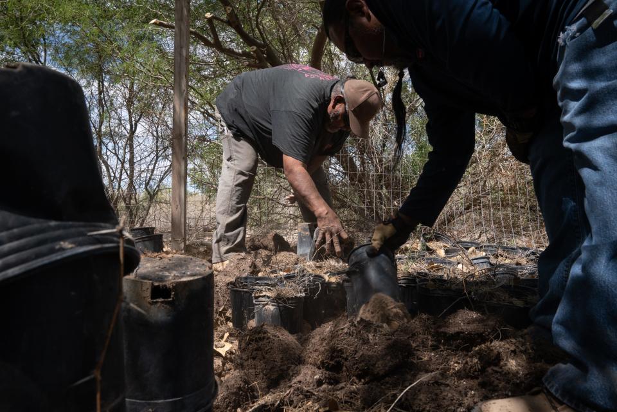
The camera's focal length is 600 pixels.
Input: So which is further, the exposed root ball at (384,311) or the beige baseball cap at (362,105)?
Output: The beige baseball cap
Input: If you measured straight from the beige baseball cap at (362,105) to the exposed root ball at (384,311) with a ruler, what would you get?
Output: About 104.4 centimeters
